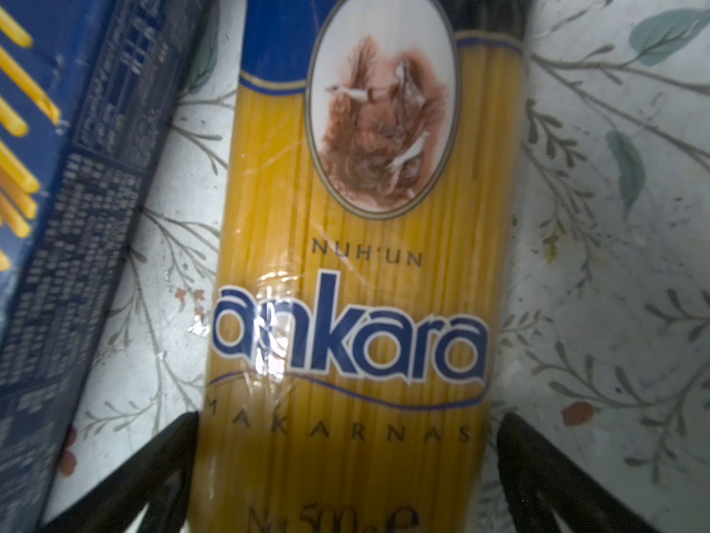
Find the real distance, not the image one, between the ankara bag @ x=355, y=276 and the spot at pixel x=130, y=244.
approximately 8.1 cm
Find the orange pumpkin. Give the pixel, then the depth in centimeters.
not found
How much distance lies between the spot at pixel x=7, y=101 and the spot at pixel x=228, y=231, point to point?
approximately 5.3 cm
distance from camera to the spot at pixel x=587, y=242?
approximately 10.0 cm
